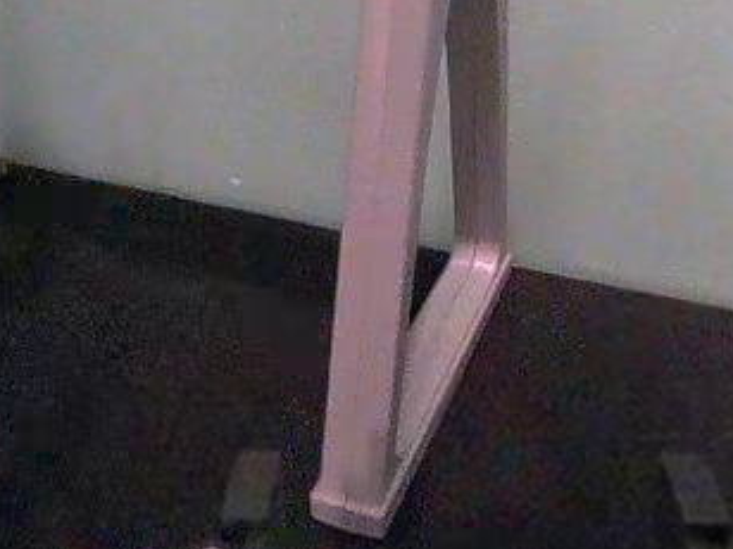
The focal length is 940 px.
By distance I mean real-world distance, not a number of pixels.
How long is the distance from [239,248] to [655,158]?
19.6cm

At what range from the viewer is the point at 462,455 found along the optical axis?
33.6cm

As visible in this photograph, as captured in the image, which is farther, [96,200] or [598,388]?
[96,200]

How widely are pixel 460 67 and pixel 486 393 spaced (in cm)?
12.5

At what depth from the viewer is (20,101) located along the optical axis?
19.78 inches

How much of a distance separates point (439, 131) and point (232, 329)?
0.13m

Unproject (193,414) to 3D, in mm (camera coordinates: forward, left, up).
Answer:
(354, 63, -51)

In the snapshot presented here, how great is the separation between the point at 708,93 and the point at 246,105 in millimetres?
215

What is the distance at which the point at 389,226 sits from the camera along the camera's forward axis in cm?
27.3

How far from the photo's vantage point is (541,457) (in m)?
0.33

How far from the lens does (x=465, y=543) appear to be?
0.30m

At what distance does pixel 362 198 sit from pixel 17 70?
0.976ft

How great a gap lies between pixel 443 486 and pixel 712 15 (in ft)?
0.68

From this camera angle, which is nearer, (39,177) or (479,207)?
(479,207)

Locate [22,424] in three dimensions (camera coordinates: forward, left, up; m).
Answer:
(0.352, 0.123, -0.053)

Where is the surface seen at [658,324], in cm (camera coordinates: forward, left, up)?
(39.6, -12.4, -2.1)

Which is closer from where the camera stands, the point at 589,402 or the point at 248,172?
the point at 589,402

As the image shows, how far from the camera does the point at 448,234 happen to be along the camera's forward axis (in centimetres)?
44.6

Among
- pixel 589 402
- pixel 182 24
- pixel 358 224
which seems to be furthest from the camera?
pixel 182 24

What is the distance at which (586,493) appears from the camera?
0.32 metres

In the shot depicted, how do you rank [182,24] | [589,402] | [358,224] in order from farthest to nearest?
1. [182,24]
2. [589,402]
3. [358,224]

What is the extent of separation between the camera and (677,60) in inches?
14.51

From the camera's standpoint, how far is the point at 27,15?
47.3 cm
